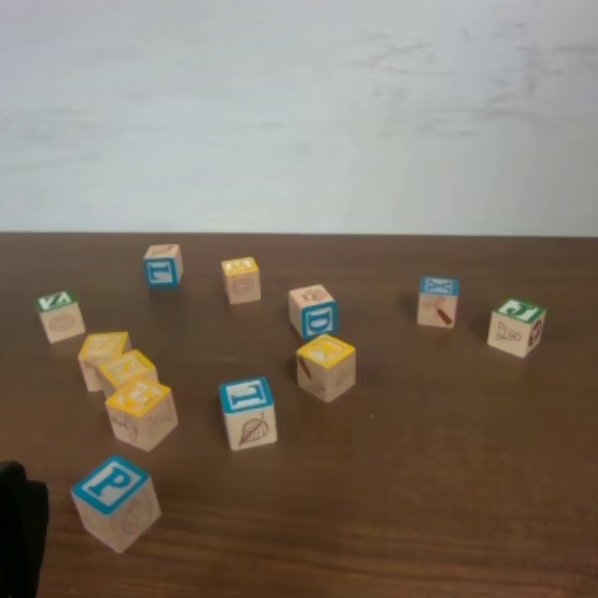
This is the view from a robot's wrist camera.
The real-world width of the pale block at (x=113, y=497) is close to 4.1 cm.
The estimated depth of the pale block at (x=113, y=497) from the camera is 27.0 cm.
